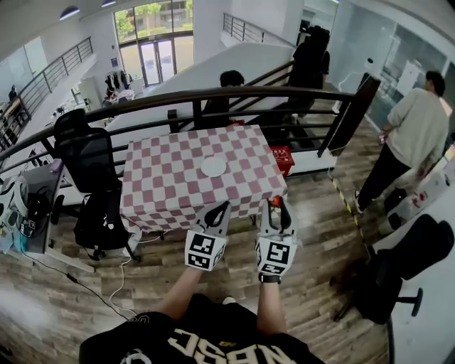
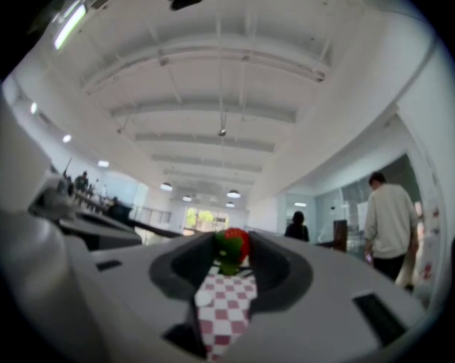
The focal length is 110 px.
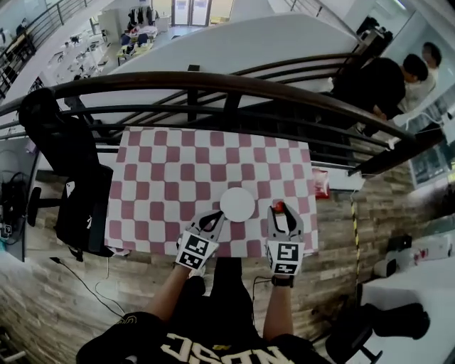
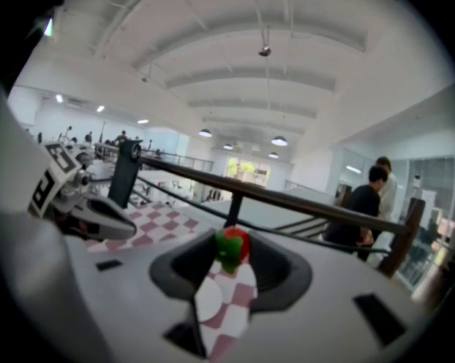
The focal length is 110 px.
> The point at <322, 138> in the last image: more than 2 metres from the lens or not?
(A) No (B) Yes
(B)
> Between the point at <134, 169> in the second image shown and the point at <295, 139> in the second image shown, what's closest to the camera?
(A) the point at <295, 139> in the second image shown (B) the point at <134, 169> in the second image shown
(A)
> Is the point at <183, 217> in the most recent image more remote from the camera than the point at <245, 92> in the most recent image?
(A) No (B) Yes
(A)
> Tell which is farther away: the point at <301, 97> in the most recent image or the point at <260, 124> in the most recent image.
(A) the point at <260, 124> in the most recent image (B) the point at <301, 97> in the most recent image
(A)
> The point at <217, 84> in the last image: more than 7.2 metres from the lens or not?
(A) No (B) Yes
(A)
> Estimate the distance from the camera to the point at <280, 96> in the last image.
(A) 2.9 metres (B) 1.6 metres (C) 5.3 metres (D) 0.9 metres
(A)
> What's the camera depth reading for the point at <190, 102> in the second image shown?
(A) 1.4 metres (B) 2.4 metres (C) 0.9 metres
(B)
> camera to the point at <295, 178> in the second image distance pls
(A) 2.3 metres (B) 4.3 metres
(A)
